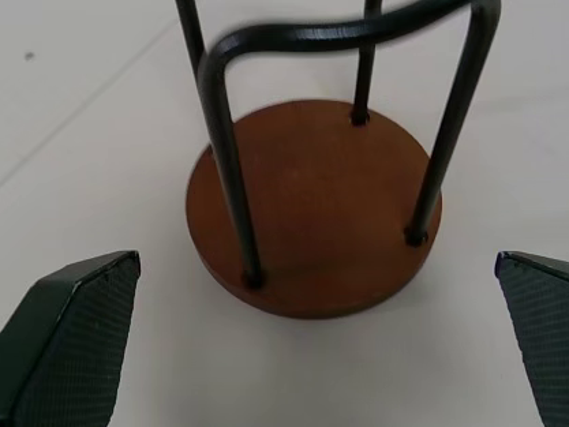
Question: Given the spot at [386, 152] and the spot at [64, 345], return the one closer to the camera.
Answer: Of the two, the spot at [386, 152] and the spot at [64, 345], the one nearest the camera is the spot at [64, 345].

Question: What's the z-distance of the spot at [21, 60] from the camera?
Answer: The depth of the spot at [21, 60] is 30.2 cm.

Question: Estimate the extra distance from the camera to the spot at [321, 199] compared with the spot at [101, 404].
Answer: The extra depth of the spot at [321, 199] over the spot at [101, 404] is 14.5 cm.

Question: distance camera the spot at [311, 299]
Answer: The spot at [311, 299] sits 19.9 cm from the camera.

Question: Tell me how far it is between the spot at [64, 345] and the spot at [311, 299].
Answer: The spot at [64, 345] and the spot at [311, 299] sit about 13.7 cm from each other.

